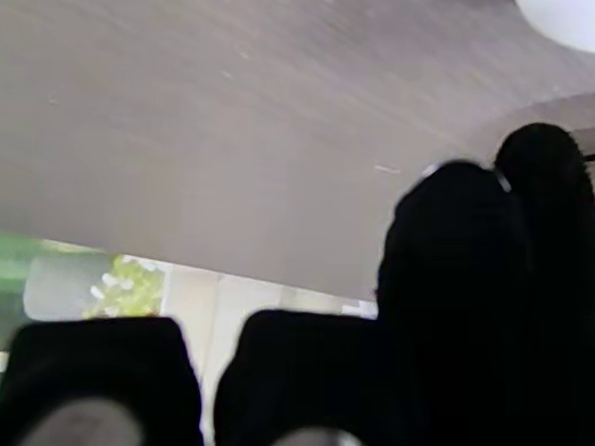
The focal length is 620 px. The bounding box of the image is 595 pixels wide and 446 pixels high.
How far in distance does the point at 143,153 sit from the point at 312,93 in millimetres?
84

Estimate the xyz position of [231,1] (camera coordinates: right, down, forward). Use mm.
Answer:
(-12, -43, 125)

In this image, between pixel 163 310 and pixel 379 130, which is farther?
pixel 163 310

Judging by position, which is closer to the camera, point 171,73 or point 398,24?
point 398,24

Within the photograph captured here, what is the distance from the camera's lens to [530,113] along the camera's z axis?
0.508 ft

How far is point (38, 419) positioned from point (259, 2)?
0.274 feet

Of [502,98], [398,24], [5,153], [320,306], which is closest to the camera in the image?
[398,24]

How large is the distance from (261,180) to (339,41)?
0.108 meters

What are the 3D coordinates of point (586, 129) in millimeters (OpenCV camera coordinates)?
(78, -26, 161)

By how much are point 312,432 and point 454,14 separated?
0.282 ft

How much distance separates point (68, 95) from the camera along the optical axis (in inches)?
7.09

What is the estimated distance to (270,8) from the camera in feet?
0.409

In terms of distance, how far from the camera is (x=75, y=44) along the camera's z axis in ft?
0.493

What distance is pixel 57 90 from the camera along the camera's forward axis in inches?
6.99

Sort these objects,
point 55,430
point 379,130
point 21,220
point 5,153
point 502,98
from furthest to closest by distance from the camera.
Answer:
point 21,220
point 5,153
point 379,130
point 502,98
point 55,430

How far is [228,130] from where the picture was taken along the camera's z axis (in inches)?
7.50

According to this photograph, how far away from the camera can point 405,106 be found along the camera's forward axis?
0.528ft

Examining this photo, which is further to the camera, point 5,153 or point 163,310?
point 163,310

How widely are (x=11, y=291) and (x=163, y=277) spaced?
0.351 feet

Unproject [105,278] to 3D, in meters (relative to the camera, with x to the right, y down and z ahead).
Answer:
(-0.137, 0.040, 0.469)

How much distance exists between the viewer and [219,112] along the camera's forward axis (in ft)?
0.589

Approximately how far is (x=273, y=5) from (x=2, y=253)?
0.357 meters

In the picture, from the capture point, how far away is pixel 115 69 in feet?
0.530
